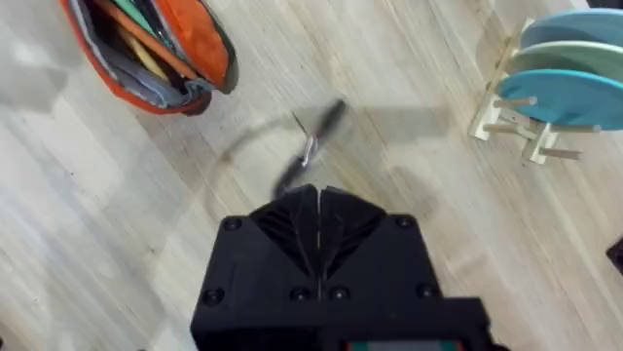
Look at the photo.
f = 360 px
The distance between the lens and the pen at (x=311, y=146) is 37.6 cm.
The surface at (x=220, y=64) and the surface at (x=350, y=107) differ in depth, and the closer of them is the surface at (x=220, y=64).
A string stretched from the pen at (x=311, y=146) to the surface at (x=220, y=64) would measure 12.4 cm.
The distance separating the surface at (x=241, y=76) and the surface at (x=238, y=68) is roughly 0.8 cm.
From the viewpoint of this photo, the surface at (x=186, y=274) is 39.2 cm away.
